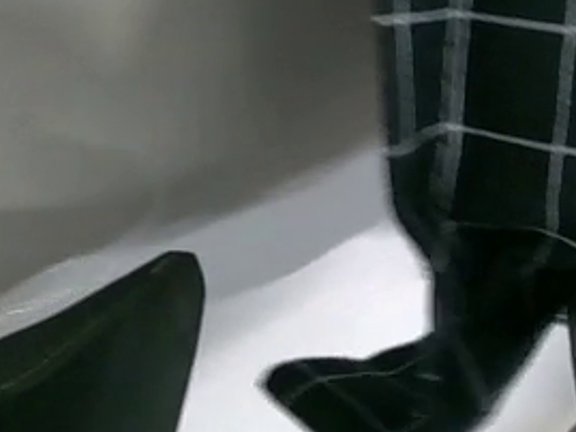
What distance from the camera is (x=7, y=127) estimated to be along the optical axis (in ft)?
0.433

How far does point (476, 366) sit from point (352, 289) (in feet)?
0.297

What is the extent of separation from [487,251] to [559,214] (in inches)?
0.55

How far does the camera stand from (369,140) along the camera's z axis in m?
0.206

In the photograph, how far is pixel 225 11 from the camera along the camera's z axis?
0.508 ft

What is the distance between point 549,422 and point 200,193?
1.121 feet

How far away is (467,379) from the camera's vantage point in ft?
0.458

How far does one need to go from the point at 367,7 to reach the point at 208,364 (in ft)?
0.286

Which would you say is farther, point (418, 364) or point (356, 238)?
point (356, 238)

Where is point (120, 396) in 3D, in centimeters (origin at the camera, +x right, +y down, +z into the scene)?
(-2.2, 2.4, 12.0)

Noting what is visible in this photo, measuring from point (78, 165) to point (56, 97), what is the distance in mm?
13

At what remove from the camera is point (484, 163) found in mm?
130

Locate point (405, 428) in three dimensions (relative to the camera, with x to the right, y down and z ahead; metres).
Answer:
(0.020, 0.037, 0.144)

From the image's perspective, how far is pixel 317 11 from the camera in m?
0.173

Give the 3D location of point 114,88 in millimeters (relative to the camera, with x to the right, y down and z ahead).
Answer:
(-28, -21, 143)

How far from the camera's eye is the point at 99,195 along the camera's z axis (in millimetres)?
150

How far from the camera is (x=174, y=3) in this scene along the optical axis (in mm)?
146

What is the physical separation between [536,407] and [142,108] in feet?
1.058

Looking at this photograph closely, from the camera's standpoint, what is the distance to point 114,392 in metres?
0.117
